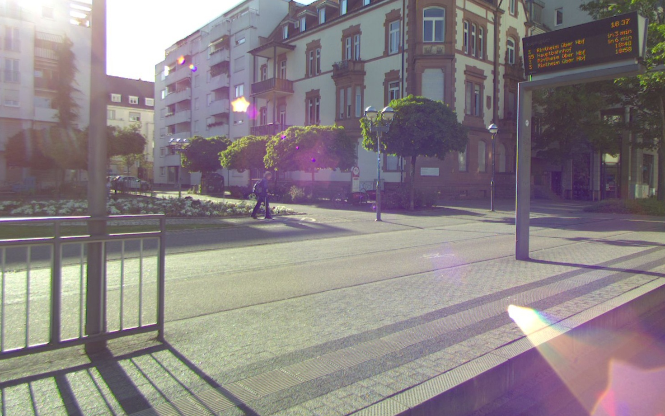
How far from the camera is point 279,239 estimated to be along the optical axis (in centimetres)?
1090

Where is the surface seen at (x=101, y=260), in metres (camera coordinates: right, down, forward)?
(-4.21, 0.92, 8.38)

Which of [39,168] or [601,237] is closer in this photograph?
[601,237]

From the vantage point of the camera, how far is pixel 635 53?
5.89 m

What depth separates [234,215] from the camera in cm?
1589

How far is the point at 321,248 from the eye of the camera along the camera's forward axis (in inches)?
360

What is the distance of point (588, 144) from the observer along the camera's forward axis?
35243 millimetres

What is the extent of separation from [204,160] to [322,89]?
38.0 ft

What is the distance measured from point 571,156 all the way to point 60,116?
46.0 meters

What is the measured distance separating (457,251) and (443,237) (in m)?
2.44

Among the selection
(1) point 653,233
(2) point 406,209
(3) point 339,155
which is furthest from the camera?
(3) point 339,155

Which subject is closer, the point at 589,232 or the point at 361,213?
the point at 589,232

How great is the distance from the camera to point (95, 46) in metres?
3.20

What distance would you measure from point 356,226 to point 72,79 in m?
43.6

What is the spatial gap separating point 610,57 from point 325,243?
6377 mm

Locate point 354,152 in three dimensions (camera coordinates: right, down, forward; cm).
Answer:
(138, -329, 2732)

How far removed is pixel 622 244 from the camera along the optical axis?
8.70 m

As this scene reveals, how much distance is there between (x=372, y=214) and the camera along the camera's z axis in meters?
17.5

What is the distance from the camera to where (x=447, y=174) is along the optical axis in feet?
95.5

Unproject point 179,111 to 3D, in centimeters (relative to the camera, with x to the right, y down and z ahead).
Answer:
(-2028, -1236, 5939)

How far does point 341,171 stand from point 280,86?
985 centimetres

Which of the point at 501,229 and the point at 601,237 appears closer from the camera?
the point at 601,237

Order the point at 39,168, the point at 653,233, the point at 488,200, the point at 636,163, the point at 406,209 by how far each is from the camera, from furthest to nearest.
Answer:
the point at 39,168 > the point at 636,163 > the point at 488,200 > the point at 406,209 > the point at 653,233
